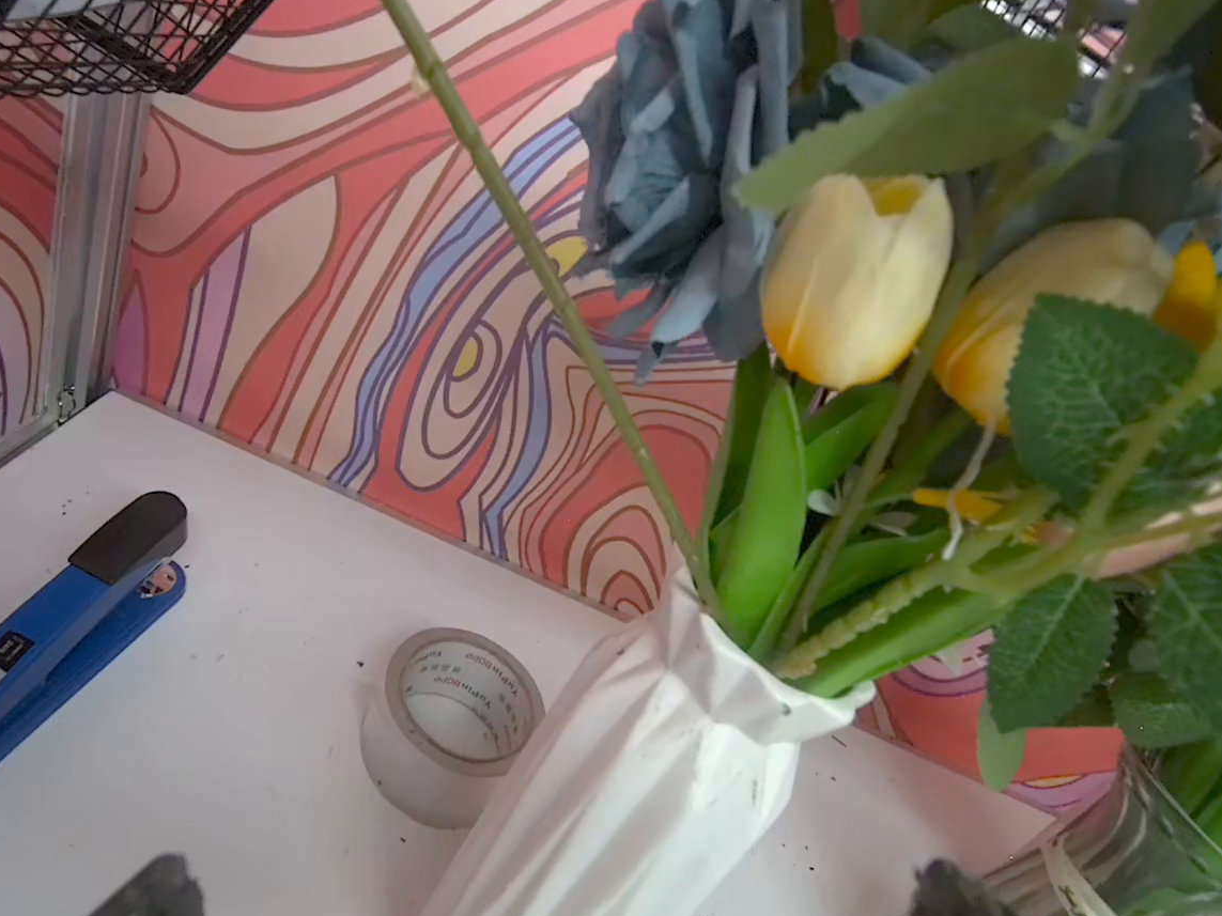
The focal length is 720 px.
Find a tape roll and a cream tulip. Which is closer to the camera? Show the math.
Tape roll: pixel (454, 713), depth ≈ 44.9 cm
Cream tulip: pixel (861, 259), depth ≈ 13.4 cm
Compare the depths: 13.4 < 44.9
Closer: cream tulip
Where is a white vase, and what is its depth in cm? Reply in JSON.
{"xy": [647, 785], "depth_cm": 21.5}
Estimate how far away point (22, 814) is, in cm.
30.6
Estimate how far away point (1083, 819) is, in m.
0.353
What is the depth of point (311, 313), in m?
0.539
